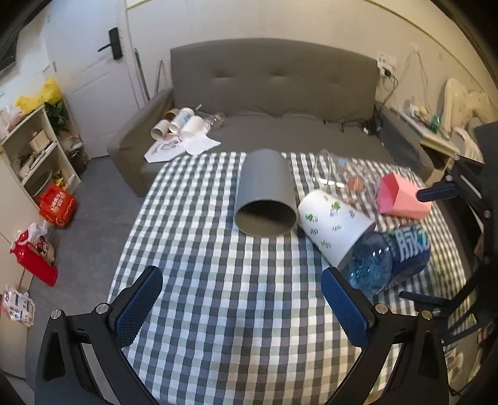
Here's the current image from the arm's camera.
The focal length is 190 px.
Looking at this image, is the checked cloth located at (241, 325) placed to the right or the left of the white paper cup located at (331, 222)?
left

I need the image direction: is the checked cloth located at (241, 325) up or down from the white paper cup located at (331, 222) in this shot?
down

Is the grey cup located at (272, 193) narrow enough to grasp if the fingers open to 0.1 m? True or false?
true

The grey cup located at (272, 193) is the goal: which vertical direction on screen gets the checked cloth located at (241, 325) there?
up

